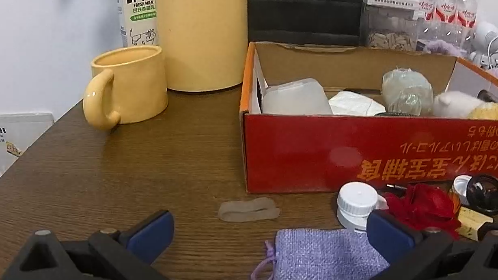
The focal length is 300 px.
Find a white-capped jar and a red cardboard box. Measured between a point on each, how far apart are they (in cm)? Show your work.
White-capped jar: pixel (356, 203), depth ≈ 20.1 cm
Red cardboard box: pixel (386, 151), depth ≈ 21.9 cm
Difference in the image plane ≈ 4.6 cm
Depth difference = 21.9 - 20.1 = 1.8 cm
Total distance = √(difference in the image plane² + depth difference²) = √(4.6² + 1.8²) = 4.9 cm
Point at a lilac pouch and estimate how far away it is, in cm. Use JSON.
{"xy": [326, 260], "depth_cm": 17.5}
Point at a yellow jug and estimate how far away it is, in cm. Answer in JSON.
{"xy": [202, 1], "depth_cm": 36.9}
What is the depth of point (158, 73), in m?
0.350
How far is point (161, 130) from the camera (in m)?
0.332
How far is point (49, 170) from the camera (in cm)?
25.8
